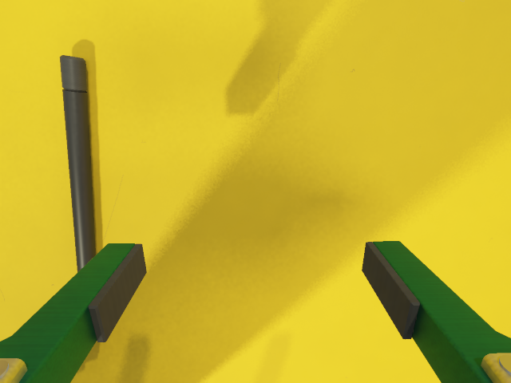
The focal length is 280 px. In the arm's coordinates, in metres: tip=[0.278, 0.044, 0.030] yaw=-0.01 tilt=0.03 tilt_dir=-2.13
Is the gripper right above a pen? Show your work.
Pen: pixel (79, 155)
Going straight down, the gripper lands at: (255, 194)
Error right in the image: about -0.085 m
Error up in the image: about 0.024 m
Image right, in the arm's axes = (cos(yaw), sin(yaw)) = (cos(-0.01), sin(-0.01)) = (1.000, -0.010)
Image up, in the arm's axes = (-sin(yaw), cos(yaw)) = (0.010, 1.000)
Move = error right * image right + error up * image up = -0.085 * (1.000, -0.010) + 0.024 * (0.010, 1.000) = (-0.085, 0.025) m
Goal = tip + move = (0.278, 0.044) + (-0.085, 0.025) = (0.193, 0.069) m
Distance to move = sqrt((-0.085)^2 + 0.025^2) = 0.089 m
Lined up (within 0.02 m)? 0.089 >= 0.02, so no
